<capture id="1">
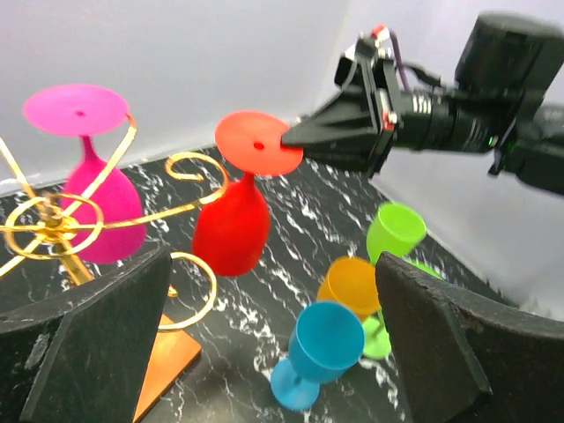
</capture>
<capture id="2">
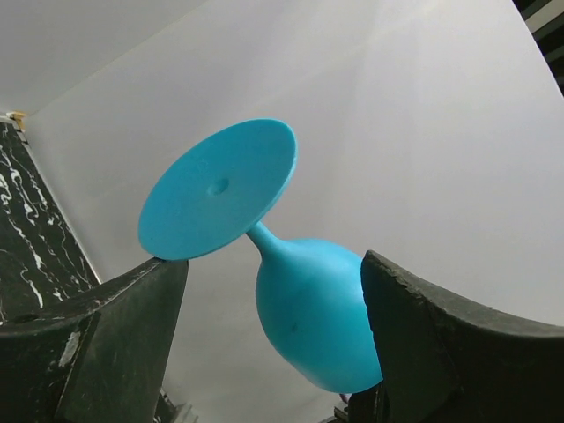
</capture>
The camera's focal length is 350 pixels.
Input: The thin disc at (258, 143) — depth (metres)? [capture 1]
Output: approx. 0.289 m
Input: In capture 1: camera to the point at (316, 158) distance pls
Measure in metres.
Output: approx. 0.306 m
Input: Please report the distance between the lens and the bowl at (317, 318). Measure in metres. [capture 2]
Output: approx. 0.173 m
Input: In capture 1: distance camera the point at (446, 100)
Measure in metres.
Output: approx. 0.309 m
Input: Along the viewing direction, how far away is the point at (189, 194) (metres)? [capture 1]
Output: approx. 0.721 m
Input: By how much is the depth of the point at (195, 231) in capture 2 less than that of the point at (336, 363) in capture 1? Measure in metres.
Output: 0.298 m
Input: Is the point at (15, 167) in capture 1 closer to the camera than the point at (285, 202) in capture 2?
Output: yes
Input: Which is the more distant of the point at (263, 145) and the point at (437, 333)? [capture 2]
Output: the point at (263, 145)
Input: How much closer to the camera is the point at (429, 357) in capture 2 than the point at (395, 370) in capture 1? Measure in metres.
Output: 0.476 m
